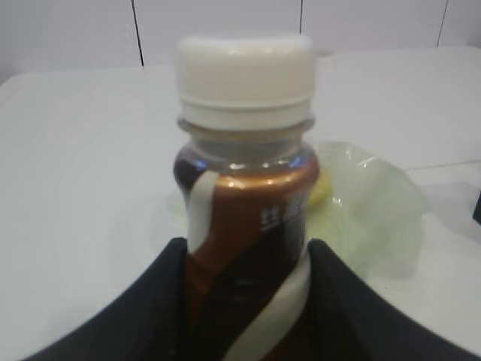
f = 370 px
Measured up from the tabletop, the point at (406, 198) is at 49 mm.
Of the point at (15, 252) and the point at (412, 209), the point at (15, 252) is lower.
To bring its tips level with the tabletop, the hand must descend 151 mm.
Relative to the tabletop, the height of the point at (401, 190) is 50 mm.
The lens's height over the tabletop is 239 mm.
